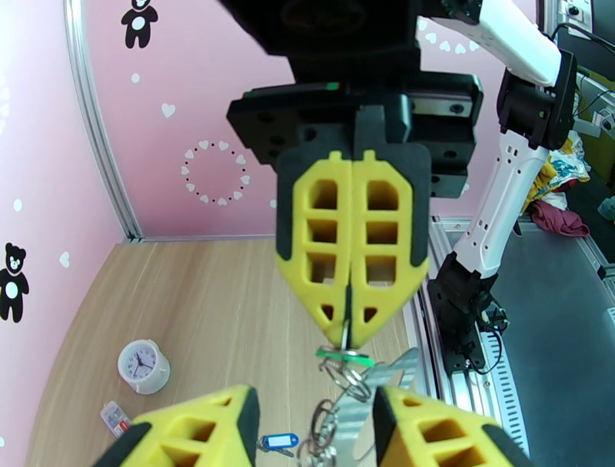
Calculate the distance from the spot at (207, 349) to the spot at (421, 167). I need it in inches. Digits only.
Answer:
19.8
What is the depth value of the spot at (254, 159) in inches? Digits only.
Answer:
27.2
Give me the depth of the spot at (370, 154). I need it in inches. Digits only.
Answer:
4.0
